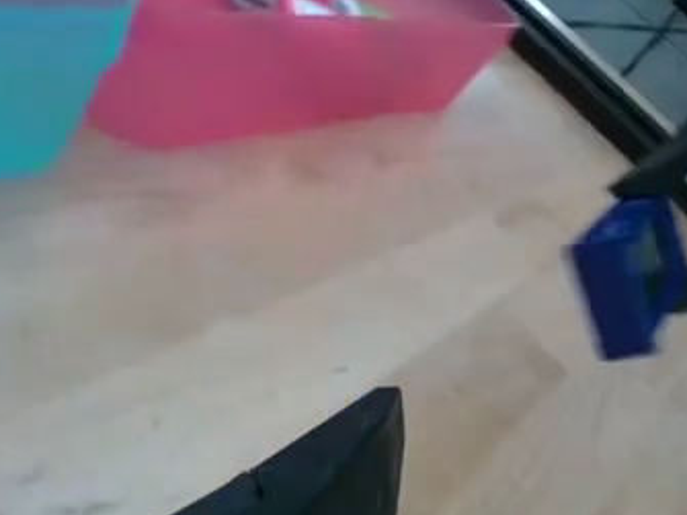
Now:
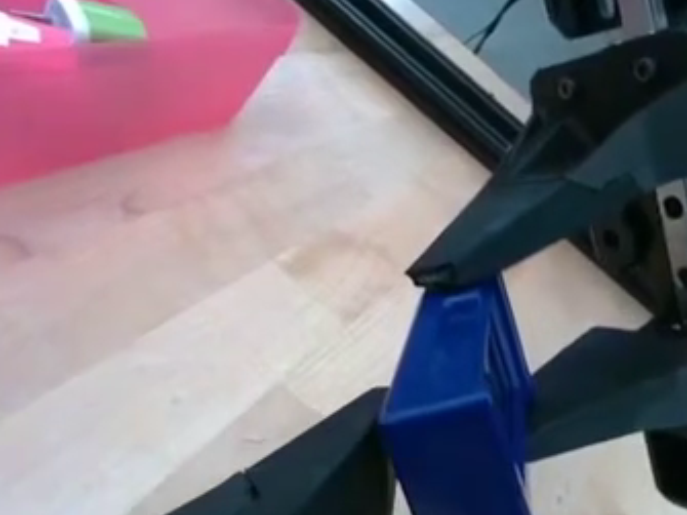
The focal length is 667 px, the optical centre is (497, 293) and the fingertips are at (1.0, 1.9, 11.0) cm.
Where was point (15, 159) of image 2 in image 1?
[314, 106]
